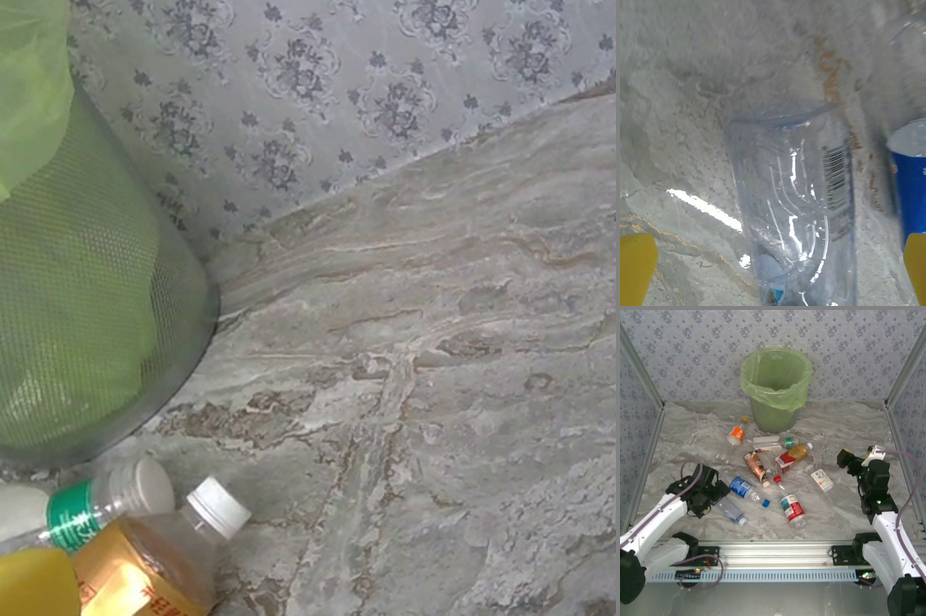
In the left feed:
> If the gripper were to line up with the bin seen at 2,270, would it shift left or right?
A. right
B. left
B
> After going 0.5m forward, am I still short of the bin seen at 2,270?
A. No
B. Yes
A
